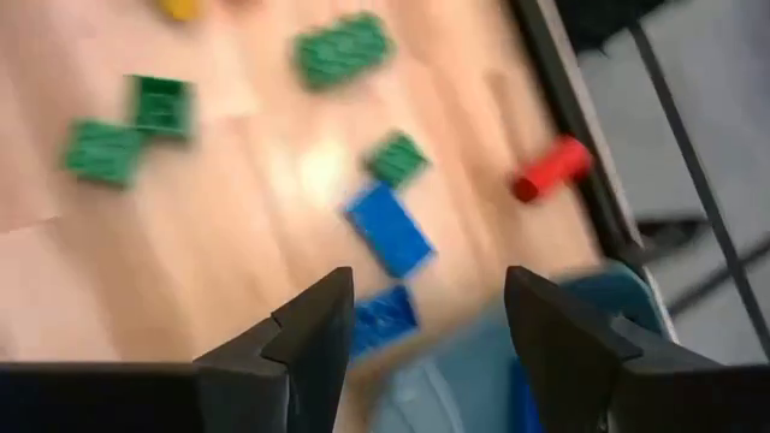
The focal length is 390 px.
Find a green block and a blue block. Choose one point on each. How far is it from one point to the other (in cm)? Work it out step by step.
Green block: pixel (102, 154), depth: about 21.8 cm
Blue block: pixel (386, 227), depth: about 26.5 cm
Gap across the image: about 16.5 cm
Depth gap = 26.5 - 21.8 = 4.7 cm
Distance = sqrt(gap across the image^2 + depth gap^2) = sqrt(16.5^2 + 4.7^2) = 17.2 cm
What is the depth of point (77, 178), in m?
0.230
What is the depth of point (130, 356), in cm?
22.9
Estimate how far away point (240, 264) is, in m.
0.252
